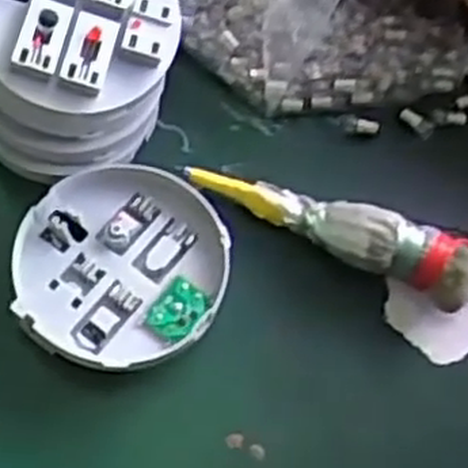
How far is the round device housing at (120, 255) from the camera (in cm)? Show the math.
Edges: (10, 267), (230, 267)
Actual size ≈ 11.2 cm
Apparent size = 230 − 10 = 220 px
Focal length ≈ 890 px
Distance = focal length × actual size ÷ apparent size = 890 × 11.2 ÷ 220 = 45.3 cm
